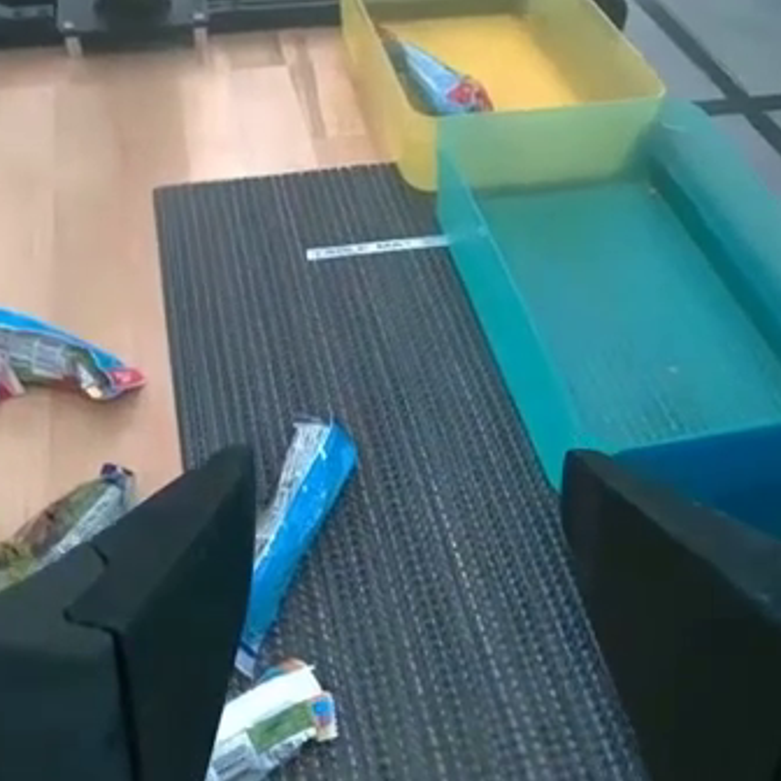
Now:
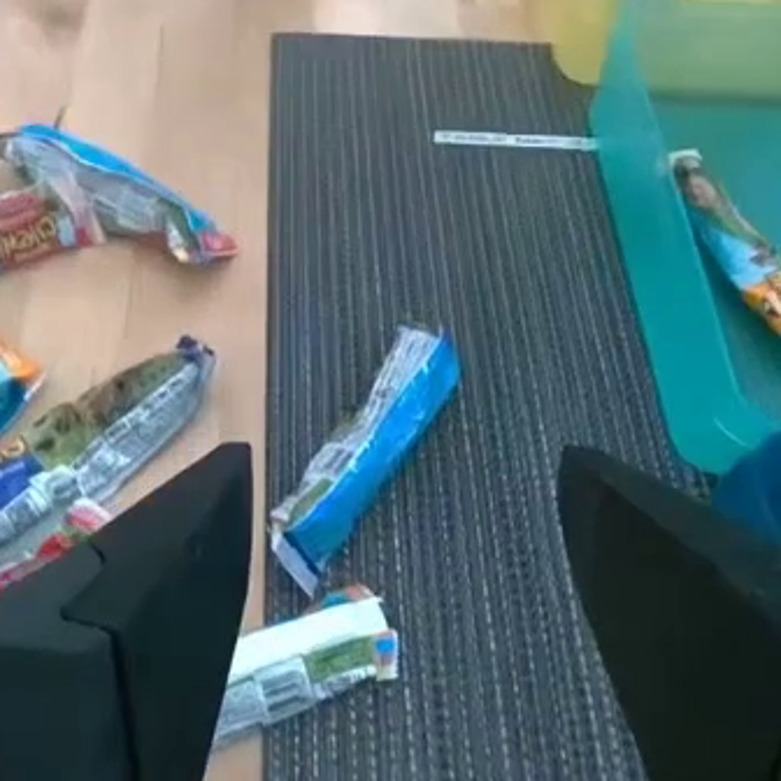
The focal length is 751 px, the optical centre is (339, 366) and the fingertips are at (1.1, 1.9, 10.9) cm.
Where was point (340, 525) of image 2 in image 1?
[267, 607]
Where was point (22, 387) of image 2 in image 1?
out of view
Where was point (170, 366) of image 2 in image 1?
[94, 491]
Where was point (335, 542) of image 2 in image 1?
[266, 624]
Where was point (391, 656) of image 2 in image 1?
[329, 717]
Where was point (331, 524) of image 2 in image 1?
[259, 608]
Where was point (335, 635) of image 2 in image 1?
[275, 705]
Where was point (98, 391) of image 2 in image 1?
[31, 525]
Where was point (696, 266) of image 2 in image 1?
[533, 327]
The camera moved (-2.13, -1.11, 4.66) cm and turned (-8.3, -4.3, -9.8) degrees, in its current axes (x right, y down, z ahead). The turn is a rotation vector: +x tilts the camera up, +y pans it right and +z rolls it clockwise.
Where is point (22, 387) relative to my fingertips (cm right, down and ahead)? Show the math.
Same point in image 1: out of view, so can't triangulate
Estimated depth ≈ 32.4 cm
Right of the camera = (x - centre x) × depth / focal length = (22 - 339) × 32.4 / 751 = -13.7 cm
Down from the camera = (y - centre y) × depth / focal length = (387 - 366) × 32.4 / 751 = 0.9 cm
From the fingertips = (right, down, depth) - fingertips = (-13.7, 0.9, 32.4) - (1.1, 1.9, 10.9) = (-14.8, -1.0, 21.5) cm
Between the fingers? no
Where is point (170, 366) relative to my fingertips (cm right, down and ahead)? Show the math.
Same point in image 1: (94, 491)
Lens distortion: small
Corrected for the turn = (94, 491) rotated by (8.3, 4.3, 9.8) degrees = (149, 343)
Parallax in y = 343 - 366 = -23 px
Pixels from centre = 343 - 366 = -23 px
Depth = (focal length × move down - pixels from centre × move ahead) / parallax = (751 × (-1.11) - (-23) × 4.66) / (-23) = (-833.61 - (-107.18)) / (-23) = -726.43 / (-23) = 31.6 cm
Right of the camera = (x - centre x) × depth / focal length = (170 - 339) × 31.6 / 751 = -7.1 cm
Down from the camera = (y - centre y) × depth / focal length = (366 - 366) × 31.6 / 751 = 0.0 cm
From the fingertips = (right, down, depth) - fingertips = (-7.1, 0.0, 31.6) - (1.1, 1.9, 10.9) = (-8.2, -1.9, 20.7) cm
Between the fingers? no
